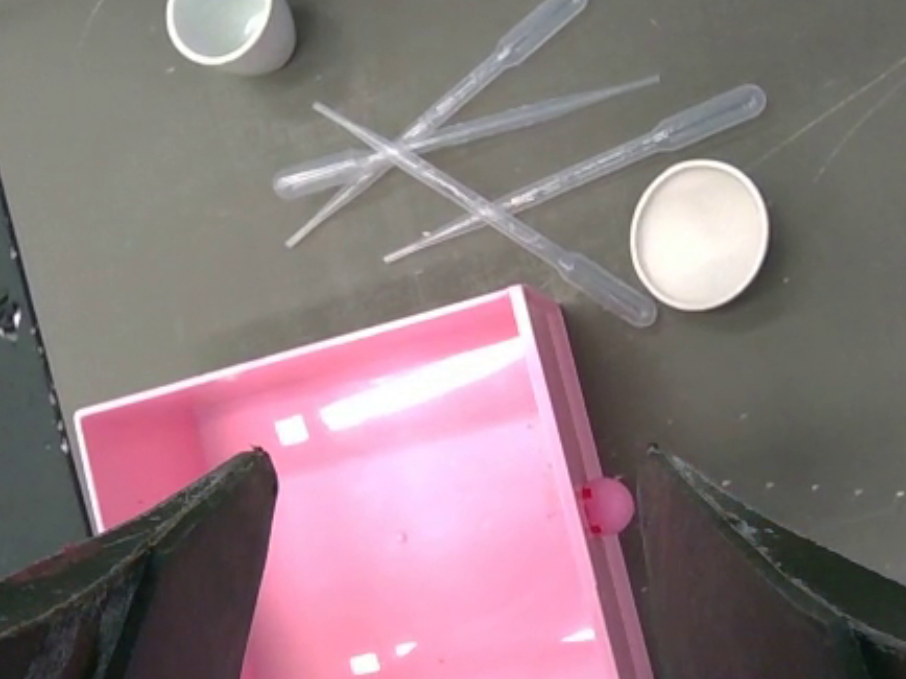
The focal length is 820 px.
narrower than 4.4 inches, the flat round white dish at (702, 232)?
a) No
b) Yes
b) Yes
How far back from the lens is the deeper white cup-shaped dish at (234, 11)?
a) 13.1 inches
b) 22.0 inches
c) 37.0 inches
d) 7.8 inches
a) 13.1 inches
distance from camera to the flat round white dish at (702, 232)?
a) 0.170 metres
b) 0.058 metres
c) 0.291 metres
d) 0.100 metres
c) 0.291 metres
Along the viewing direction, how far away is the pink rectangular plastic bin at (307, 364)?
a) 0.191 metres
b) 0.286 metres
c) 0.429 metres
b) 0.286 metres
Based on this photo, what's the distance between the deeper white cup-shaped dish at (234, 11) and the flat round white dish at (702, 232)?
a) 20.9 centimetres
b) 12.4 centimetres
a) 20.9 centimetres
